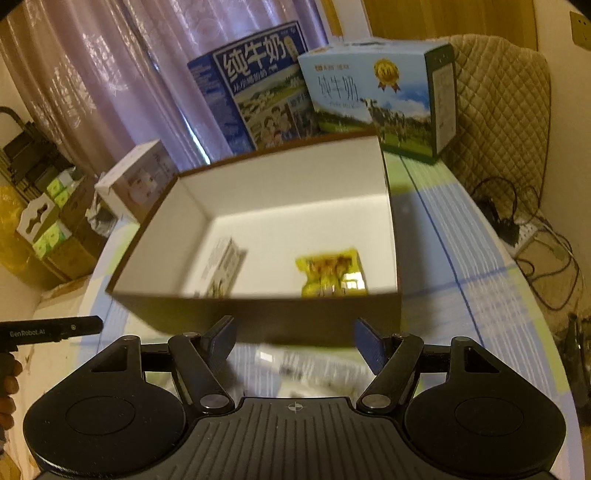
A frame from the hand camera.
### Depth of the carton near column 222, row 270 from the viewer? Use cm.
38.0 centimeters.

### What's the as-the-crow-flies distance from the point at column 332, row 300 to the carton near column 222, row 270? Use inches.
8.8 inches.

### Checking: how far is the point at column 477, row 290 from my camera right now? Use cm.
27.2 centimeters.

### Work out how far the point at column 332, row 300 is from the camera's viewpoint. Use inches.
7.8 inches.

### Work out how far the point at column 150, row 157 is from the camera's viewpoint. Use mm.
586 millimeters.

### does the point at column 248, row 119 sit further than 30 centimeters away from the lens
Yes.

